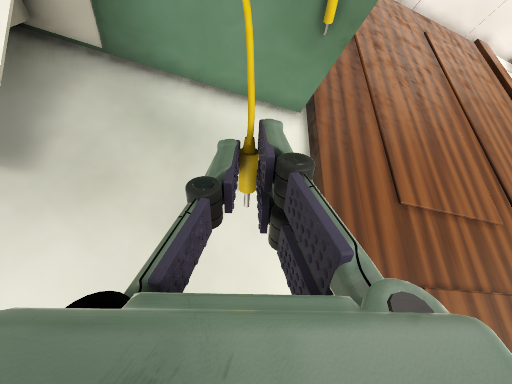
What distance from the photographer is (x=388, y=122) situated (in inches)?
20.14

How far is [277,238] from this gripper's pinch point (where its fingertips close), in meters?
0.045

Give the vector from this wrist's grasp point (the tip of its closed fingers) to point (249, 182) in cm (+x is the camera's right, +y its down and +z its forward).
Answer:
(0.0, 0.8, 1.4)

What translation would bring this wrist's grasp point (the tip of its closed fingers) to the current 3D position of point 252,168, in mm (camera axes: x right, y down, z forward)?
(2, 0, 8)

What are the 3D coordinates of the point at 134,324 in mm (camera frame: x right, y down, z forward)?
(-18, 20, 35)

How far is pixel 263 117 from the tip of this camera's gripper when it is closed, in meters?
0.314

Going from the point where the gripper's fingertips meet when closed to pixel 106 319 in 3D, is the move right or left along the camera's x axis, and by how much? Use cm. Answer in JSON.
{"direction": "left", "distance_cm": 1.9}

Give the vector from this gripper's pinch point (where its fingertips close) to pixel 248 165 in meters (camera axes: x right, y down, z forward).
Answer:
(0.000, -0.002, 0.006)

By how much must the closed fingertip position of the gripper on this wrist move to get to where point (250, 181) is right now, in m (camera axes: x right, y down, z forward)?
(0.001, 0.008, 0.014)

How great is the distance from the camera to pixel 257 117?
414 millimetres

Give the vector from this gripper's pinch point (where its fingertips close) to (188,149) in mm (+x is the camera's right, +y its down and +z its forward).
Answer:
(-95, -49, 209)

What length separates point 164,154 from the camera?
0.323 metres

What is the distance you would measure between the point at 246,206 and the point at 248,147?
0.046 m

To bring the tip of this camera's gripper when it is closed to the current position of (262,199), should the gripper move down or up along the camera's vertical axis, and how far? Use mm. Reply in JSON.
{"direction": "down", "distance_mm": 18}

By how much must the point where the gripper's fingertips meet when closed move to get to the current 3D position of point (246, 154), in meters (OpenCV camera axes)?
(-0.001, -0.007, 0.003)

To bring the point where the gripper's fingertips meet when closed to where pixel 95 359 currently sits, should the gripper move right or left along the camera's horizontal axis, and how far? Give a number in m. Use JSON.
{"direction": "left", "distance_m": 0.017}

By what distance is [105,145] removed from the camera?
0.300 meters

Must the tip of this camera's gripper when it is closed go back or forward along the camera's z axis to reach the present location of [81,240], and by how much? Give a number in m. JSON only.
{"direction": "forward", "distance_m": 0.118}
